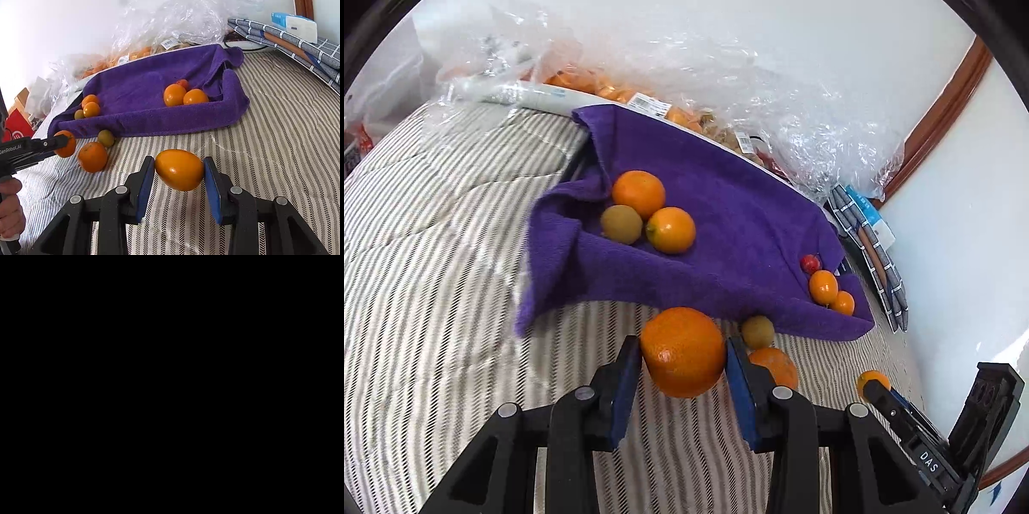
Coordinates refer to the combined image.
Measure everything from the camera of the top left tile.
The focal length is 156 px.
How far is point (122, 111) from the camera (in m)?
0.26
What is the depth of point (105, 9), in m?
0.40
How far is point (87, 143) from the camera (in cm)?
17.2
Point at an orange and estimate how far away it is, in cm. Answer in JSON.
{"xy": [179, 169], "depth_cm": 10.2}
